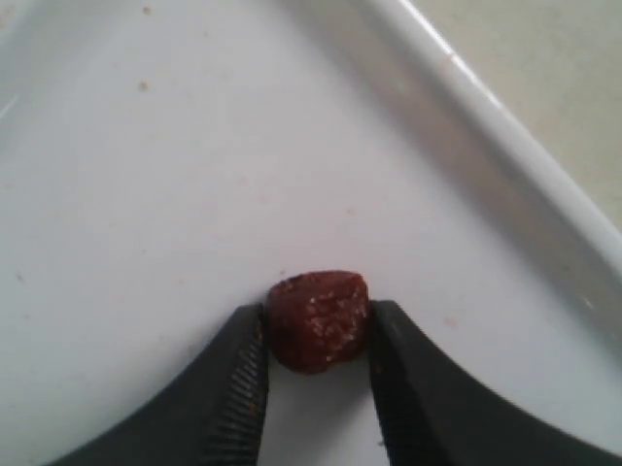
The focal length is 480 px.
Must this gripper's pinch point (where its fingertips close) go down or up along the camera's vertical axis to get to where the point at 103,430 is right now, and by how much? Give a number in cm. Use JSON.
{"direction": "down", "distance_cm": 3.0}

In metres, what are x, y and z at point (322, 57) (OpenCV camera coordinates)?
(0.003, -0.037, 0.114)

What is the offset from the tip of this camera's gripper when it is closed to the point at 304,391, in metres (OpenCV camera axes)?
(-0.003, 0.018, 0.012)

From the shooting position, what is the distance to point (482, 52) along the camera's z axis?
0.113 m

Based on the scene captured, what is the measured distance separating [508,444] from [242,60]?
3.71 inches

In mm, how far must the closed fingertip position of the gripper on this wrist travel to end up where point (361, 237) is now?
28

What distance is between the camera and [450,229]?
12.2 centimetres

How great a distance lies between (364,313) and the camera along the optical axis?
0.359 feet

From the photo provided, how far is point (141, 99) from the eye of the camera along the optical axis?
117mm

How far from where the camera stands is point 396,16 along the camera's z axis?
107 mm

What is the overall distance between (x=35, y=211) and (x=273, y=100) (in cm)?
6.7

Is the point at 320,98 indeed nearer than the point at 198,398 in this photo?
No

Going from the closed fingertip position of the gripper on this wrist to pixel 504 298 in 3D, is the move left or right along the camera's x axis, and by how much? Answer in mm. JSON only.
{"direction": "right", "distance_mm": 49}

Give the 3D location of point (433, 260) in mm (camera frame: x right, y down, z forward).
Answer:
(32, 13, 123)

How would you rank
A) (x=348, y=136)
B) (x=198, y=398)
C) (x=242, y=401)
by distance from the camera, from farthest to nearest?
1. (x=348, y=136)
2. (x=242, y=401)
3. (x=198, y=398)

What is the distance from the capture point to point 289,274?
125 mm

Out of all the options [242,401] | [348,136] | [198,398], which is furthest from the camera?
[348,136]

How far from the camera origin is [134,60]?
11.6 cm

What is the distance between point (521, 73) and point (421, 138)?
1.07 inches

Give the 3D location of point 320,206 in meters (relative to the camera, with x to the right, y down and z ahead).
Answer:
(0.003, -0.001, 0.121)

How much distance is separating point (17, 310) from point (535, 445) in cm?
12.7

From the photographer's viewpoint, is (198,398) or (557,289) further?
(557,289)

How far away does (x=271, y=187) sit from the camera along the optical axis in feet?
0.397

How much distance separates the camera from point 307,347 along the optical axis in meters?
0.106
